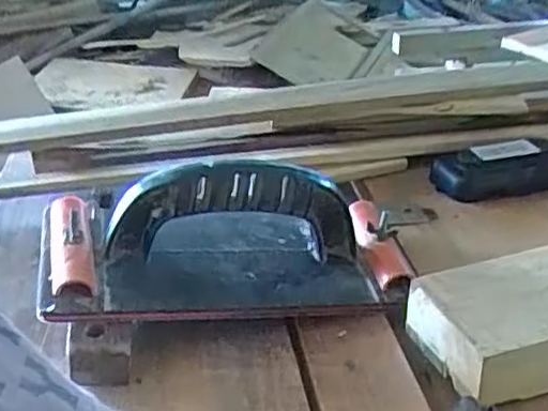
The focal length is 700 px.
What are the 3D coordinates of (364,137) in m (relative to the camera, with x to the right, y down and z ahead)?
(0.076, -0.057, 0.587)

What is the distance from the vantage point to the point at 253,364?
14.90 inches

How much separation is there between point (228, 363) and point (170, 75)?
243.1 cm

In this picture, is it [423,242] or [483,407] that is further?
[423,242]

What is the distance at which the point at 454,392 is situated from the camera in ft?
1.160

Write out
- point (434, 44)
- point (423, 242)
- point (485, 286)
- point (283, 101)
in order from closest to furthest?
point (485, 286), point (423, 242), point (283, 101), point (434, 44)

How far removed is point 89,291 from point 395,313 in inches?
6.83

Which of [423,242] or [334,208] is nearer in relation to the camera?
[334,208]

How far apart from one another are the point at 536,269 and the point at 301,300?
13.3cm

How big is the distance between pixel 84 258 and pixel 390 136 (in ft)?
0.989

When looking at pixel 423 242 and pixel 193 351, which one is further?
pixel 423 242

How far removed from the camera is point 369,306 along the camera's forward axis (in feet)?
1.348

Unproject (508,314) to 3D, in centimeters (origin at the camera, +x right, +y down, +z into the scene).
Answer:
(12.0, 5.6, 35.8)

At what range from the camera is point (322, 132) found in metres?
0.587

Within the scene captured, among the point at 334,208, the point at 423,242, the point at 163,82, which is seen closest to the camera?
the point at 334,208

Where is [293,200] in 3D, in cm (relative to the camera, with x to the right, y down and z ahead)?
(1.2, -0.3, 40.7)

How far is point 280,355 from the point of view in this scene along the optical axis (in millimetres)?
382

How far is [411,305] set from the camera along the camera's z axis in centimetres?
38.7

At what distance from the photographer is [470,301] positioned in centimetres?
36.9

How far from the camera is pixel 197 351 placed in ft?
1.253

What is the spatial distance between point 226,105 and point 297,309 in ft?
0.741

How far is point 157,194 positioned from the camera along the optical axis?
396 mm

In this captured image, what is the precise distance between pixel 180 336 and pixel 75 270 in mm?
68
